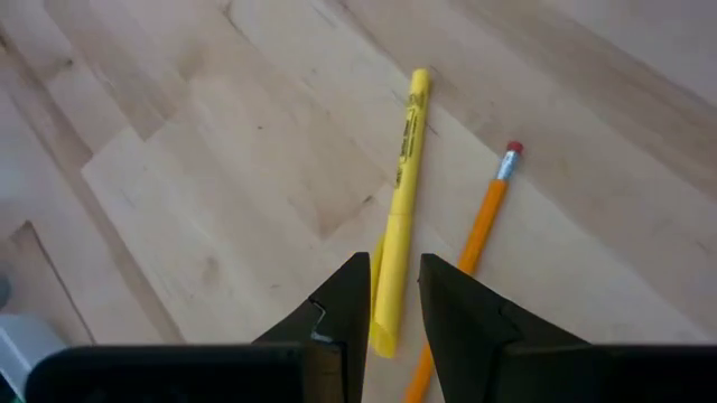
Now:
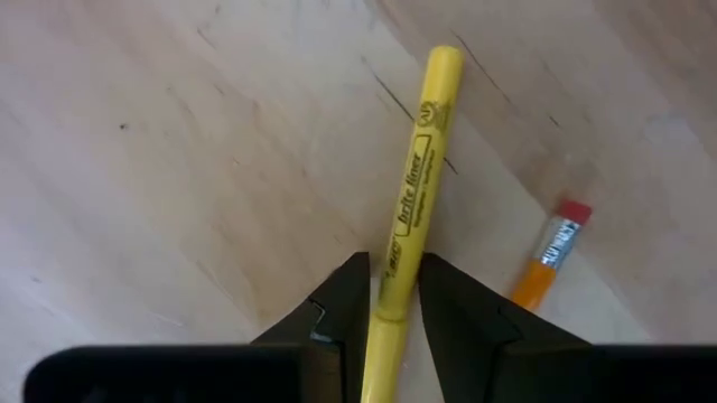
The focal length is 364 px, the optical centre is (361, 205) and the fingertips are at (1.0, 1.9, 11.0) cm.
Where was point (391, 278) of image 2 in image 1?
[397, 189]
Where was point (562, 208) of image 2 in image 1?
[506, 150]
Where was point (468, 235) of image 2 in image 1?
[451, 171]
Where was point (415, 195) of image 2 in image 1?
[407, 140]
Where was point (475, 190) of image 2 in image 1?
[451, 145]
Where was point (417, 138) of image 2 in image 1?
[407, 112]
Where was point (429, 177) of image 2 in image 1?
[415, 130]
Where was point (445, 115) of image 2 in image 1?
[421, 99]
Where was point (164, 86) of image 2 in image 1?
[281, 105]
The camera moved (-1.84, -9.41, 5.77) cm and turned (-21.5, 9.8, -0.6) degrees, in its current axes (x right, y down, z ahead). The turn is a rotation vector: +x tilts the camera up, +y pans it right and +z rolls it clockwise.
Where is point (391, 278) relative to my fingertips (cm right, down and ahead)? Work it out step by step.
Same point in image 1: (397, 189)
Lens distortion: small
With the camera's turn undone = (397, 189) rotated by (21.5, -9.8, 0.6) degrees = (335, 43)
Disparity in y = 43 − 278 = -235 px
Pixels from centre = 43 − 205 = -162 px
Depth = (focal length × move down − pixels from centre × move ahead) / disparity = (364 × (-9.41) − (-162) × 5.77) / (-235) = (-3425.24 − (-934.74)) / (-235) = -2490.5 / (-235) = 10.6 cm
Right of the camera = (x − centre x) × depth / focal length = (391 − 361) × 10.6 / 364 = 0.9 cm
Down from the camera = (y − centre y) × depth / focal length = (278 − 205) × 10.6 / 364 = 2.1 cm
Offset = (right, down, depth) − fingertips = (0.9, 2.1, 10.6) − (1.0, 1.9, 11.0) = (-0.1, 0.2, -0.4) cm
Would closing now pinch that exact spot? yes
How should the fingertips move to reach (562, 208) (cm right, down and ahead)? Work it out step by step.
Same point in image 1: (506, 150)
Lens distortion: small
With the camera's turn undone = (506, 150) rotated by (21.5, -9.8, 0.6) degrees = (453, 3)
Disparity in y = 3 − 208 = -205 px
Pixels from centre = 3 − 205 = -202 px
Depth = (focal length × move down − pixels from centre × move ahead) / disparity = (364 × (-9.41) − (-202) × 5.77) / (-205) = (-3425.24 − (-1165.54)) / (-205) = -2259.7 / (-205) = 11.0 cm
Right of the camera = (x − centre x) × depth / focal length = (562 − 361) × 11.0 / 364 = 6.1 cm
Down from the camera = (y − centre y) × depth / focal length = (208 − 205) × 11.0 / 364 = 0.1 cm
Offset = (right, down, depth) − fingertips = (6.1, 0.1, 11.0) − (1.0, 1.9, 11.0) = (5.1, -1.8, 0.0) cm
Would closing now pinch that exact spot? no
